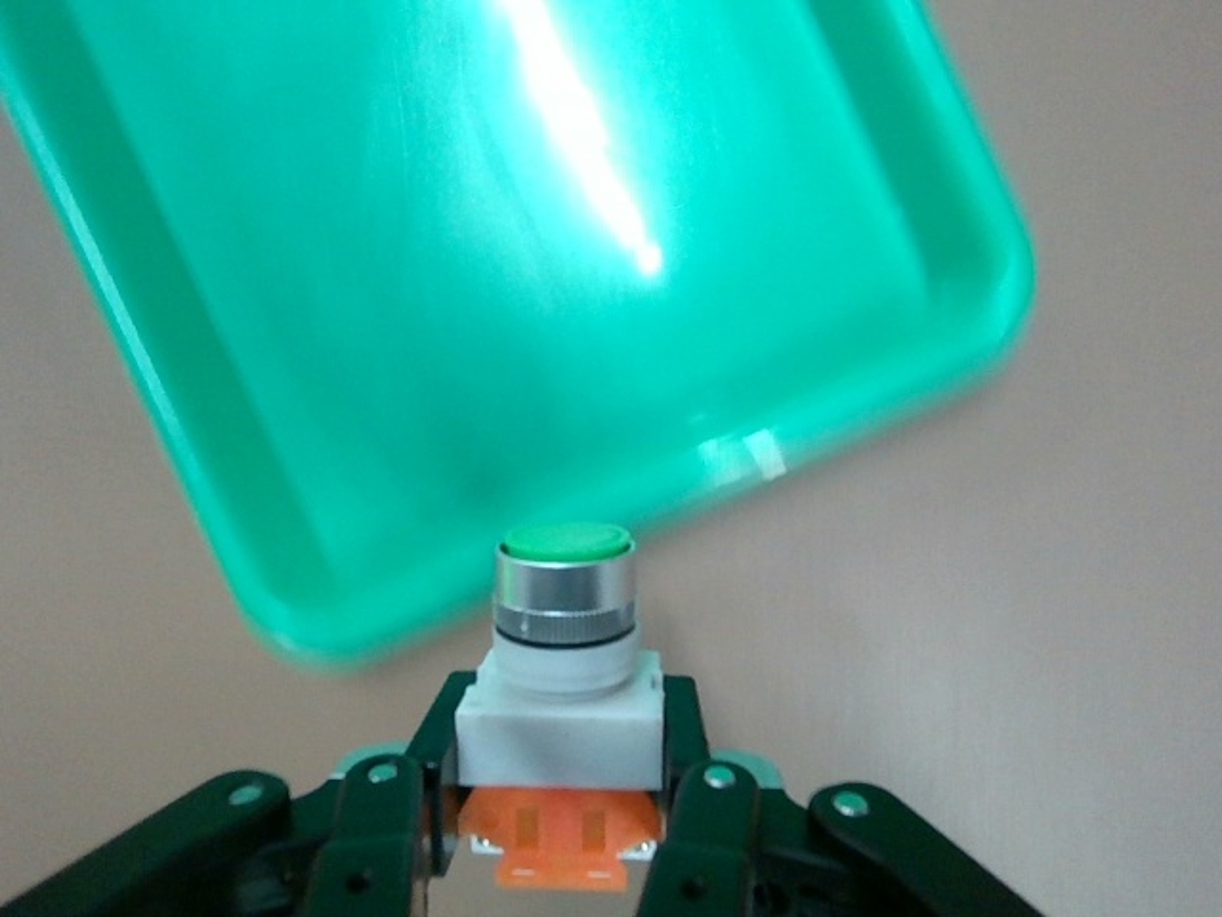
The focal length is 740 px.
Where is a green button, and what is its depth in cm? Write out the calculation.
Location: (566, 543)
Opposite edges: (503, 543), (631, 543)
Span in the image = 631 - 503 = 128 px
True span: about 2.3 cm
Depth = focal length * true span / span in the image = 740 * 2.3 / 128 = 13.3 cm
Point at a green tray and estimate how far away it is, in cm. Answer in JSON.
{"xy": [451, 272], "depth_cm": 23.4}
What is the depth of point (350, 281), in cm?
23.7
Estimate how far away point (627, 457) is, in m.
0.23
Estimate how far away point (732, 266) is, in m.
0.23
